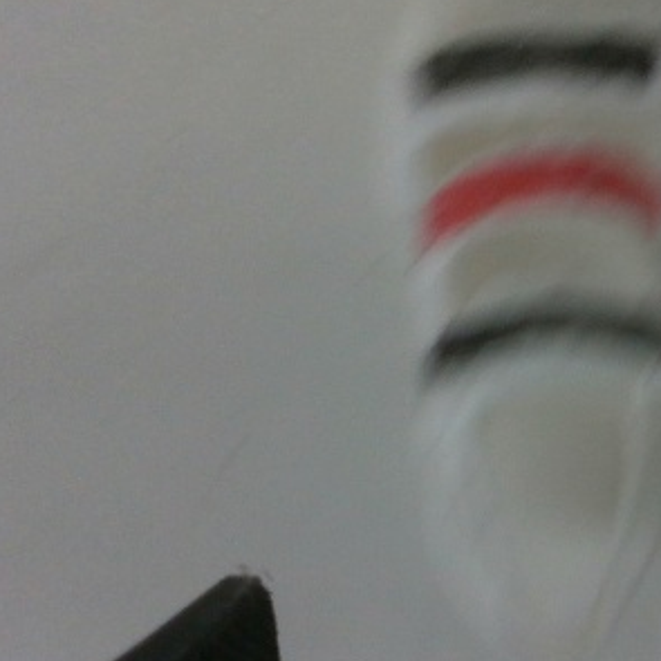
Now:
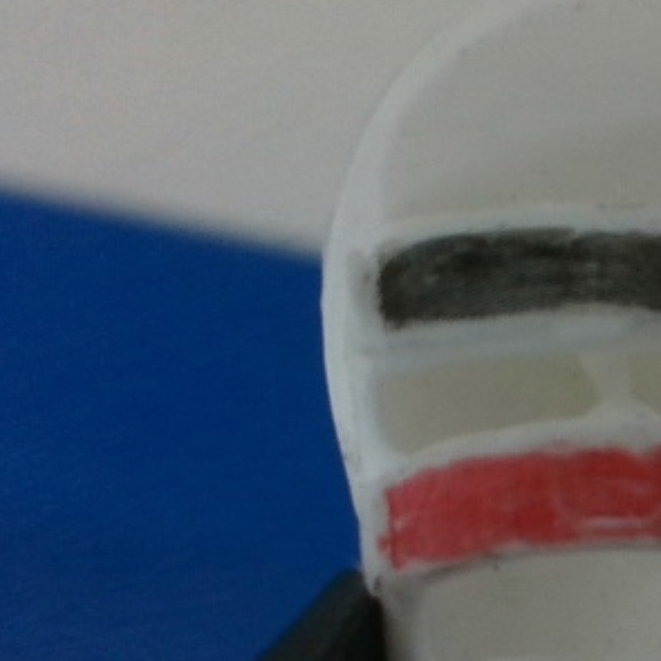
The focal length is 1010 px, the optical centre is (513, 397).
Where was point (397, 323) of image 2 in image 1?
moved
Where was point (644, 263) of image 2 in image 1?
moved
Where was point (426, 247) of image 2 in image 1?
moved
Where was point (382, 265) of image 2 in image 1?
moved
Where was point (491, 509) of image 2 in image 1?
moved
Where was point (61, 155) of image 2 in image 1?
out of view
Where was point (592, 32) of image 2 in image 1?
out of view
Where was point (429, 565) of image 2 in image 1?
moved
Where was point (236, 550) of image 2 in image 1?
out of view
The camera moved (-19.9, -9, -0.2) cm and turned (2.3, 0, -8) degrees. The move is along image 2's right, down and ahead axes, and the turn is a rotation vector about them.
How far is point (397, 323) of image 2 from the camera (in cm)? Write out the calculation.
Same point in image 1: it moved, so can't triangulate
Estimated depth ≈ 9.7 cm
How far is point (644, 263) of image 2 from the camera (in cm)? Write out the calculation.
Same point in image 1: it moved, so can't triangulate
Estimated depth ≈ 9.5 cm
